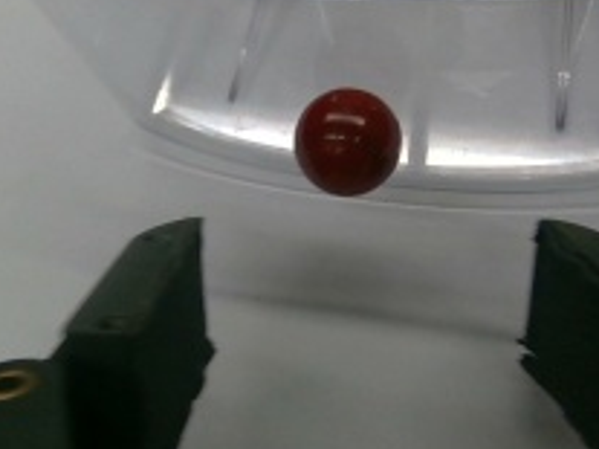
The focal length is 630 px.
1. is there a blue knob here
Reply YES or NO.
NO
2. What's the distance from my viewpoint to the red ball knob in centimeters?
~9.4 centimeters
